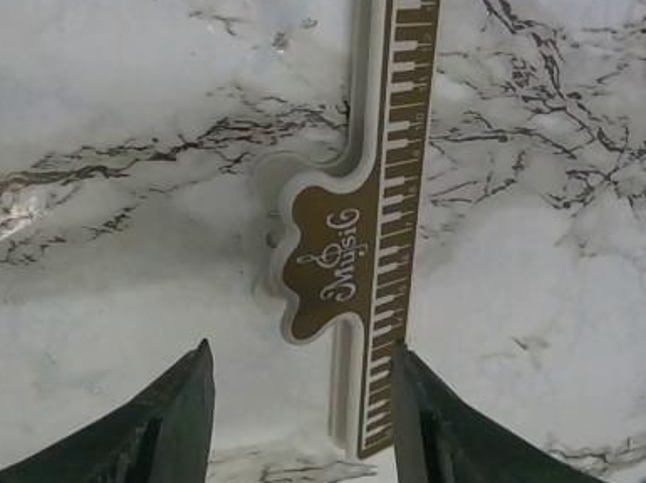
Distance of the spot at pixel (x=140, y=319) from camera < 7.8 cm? No
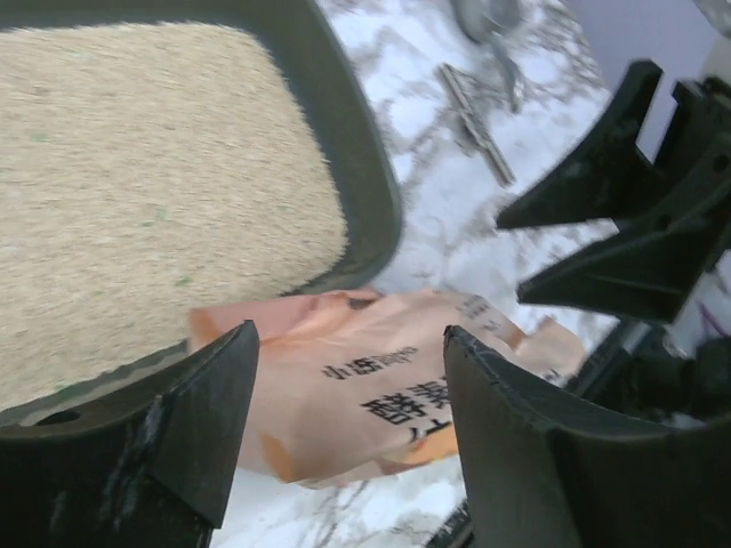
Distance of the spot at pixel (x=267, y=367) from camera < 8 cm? No
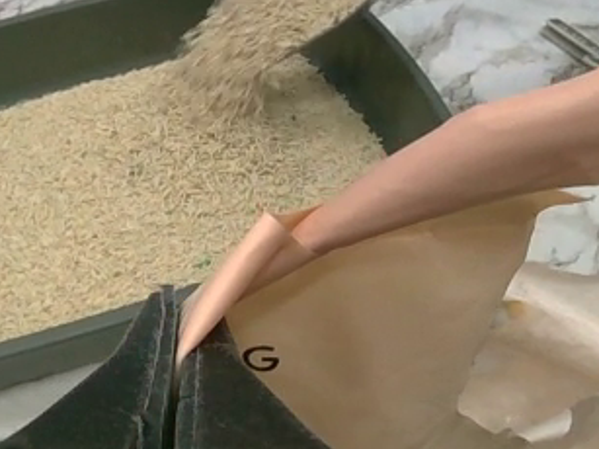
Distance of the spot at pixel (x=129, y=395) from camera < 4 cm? No
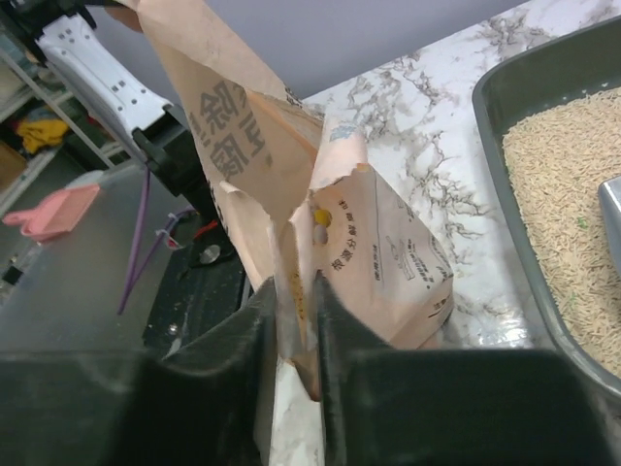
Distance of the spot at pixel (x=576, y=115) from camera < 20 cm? No
